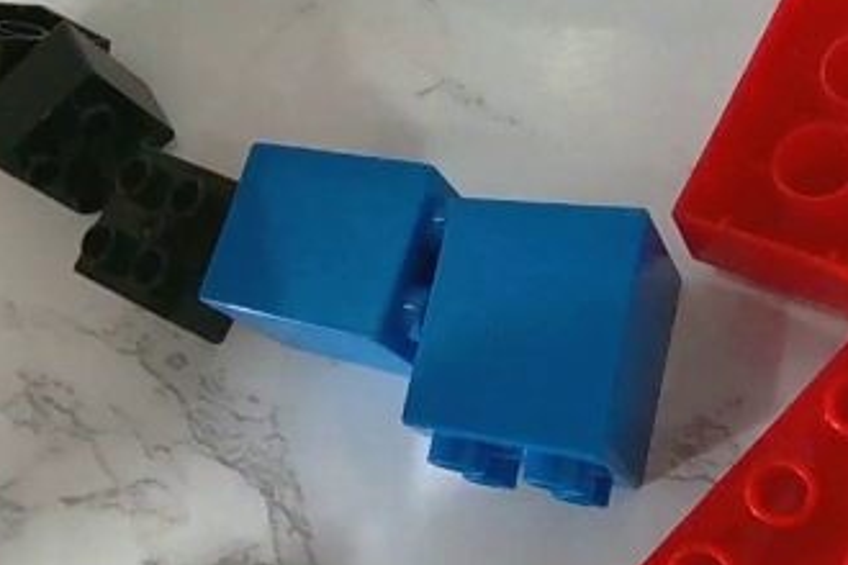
Would you say the blue lego at <553, 296> is narrower than 60 mm?
[A] Yes [B] No
Answer: A
Considering only horizontal position, should the blue lego at <553, 296> be moved right or left to be centred in the frame?
[A] left [B] right
Answer: A
